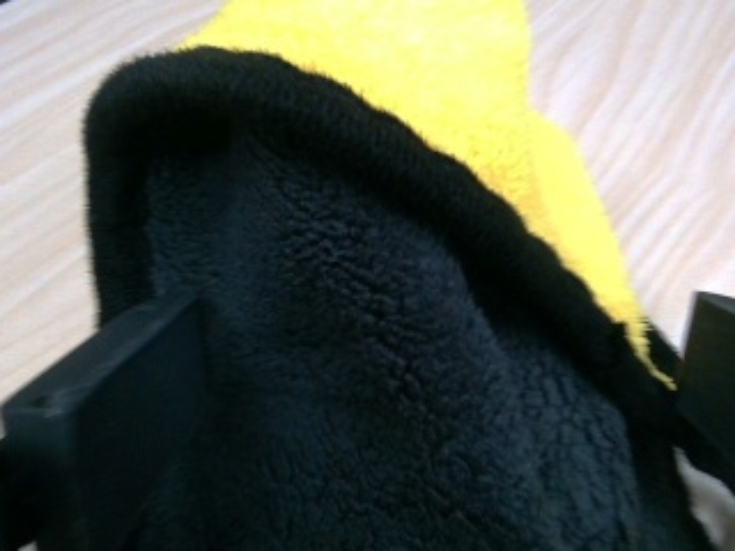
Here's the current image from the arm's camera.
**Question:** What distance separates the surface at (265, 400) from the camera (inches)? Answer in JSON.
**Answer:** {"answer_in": 3.3}

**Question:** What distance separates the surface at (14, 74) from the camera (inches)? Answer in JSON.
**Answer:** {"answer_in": 8.9}

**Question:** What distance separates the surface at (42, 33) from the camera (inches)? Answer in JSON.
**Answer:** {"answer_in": 9.5}

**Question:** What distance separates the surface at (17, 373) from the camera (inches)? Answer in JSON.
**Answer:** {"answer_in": 5.8}

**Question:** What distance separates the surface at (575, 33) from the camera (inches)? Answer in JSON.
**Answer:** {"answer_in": 8.4}

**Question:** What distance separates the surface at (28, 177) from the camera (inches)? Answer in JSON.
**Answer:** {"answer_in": 7.5}

